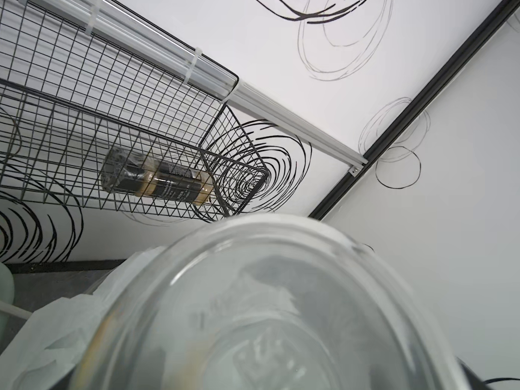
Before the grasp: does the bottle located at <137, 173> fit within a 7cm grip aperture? yep
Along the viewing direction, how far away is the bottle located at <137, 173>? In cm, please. 23.6cm
